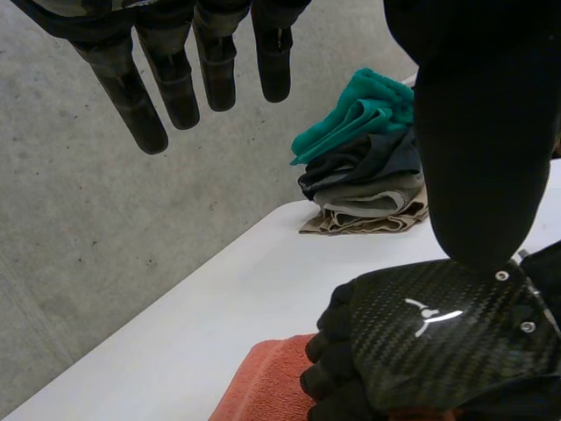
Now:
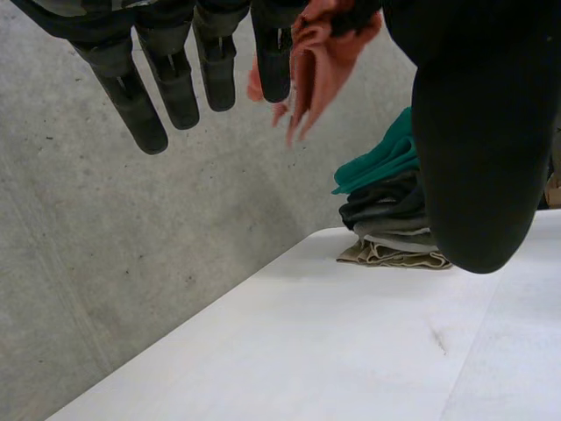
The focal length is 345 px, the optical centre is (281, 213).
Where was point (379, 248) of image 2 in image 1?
[339, 216]
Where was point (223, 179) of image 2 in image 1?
[179, 157]
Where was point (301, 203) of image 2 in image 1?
[263, 178]
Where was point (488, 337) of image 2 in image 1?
hidden
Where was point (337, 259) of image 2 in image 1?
[299, 231]
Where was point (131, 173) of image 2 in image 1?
[75, 154]
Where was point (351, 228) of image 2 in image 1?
[311, 198]
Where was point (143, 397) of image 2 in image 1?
[104, 385]
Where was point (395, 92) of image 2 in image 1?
[354, 62]
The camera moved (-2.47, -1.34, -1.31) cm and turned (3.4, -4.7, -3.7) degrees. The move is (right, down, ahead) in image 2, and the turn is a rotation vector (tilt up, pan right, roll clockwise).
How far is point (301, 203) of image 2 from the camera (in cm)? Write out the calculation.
Match in image 1: (263, 178)
Lens distortion: small
Corrected for the turn = (263, 178) rotated by (-3.4, 4.7, 3.7) degrees = (293, 198)
Shift in x = 293 - 301 = -8 px, too small to triangulate
Depth by eye: about 101.7 cm
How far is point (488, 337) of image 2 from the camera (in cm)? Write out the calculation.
Match in image 1: hidden, so can't triangulate
Depth by eye: about 39.1 cm
